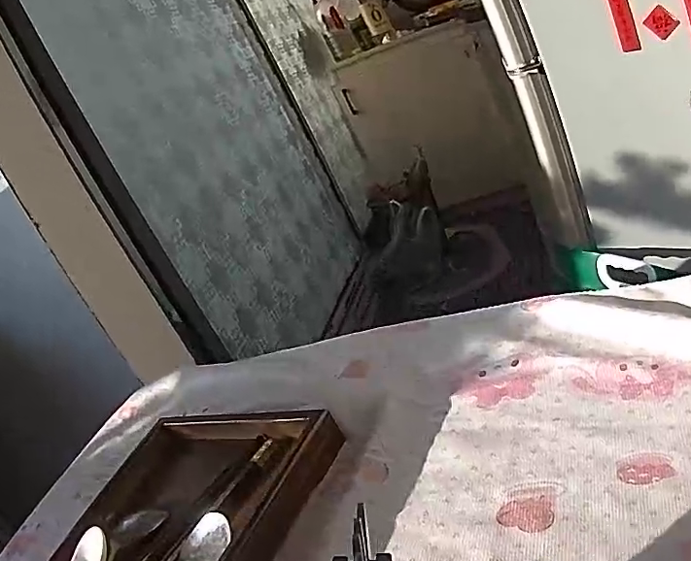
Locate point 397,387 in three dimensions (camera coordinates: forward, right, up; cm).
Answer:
(40.5, 3.6, -7.4)

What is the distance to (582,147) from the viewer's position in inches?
30.78

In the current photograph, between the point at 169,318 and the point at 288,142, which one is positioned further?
the point at 288,142

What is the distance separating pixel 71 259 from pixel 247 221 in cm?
60.2

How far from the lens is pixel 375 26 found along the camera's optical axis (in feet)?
6.85

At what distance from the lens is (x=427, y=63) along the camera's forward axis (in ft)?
6.59

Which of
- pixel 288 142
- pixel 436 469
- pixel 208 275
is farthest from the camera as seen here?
pixel 288 142

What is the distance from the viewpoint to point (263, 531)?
1.013ft

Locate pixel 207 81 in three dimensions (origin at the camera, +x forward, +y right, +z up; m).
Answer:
(1.389, -0.333, 0.503)

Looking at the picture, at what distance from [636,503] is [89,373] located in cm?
84.9

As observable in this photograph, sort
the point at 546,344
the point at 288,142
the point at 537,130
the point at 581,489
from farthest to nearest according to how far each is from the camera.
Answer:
the point at 288,142 → the point at 537,130 → the point at 546,344 → the point at 581,489

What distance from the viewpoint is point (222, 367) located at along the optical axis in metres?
0.56

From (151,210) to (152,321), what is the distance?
250 mm

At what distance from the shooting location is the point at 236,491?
1.195ft

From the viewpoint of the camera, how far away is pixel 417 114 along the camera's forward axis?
6.853 feet

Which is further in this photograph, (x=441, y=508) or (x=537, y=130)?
(x=537, y=130)

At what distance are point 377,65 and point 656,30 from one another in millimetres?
1484

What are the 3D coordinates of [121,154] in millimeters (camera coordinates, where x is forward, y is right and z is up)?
(1040, -408, 248)

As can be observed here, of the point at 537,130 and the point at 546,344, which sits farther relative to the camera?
the point at 537,130

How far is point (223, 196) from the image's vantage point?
131.7cm

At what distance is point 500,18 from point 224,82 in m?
0.92

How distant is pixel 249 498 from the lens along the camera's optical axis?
35.4 centimetres

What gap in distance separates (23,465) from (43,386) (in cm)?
28.9
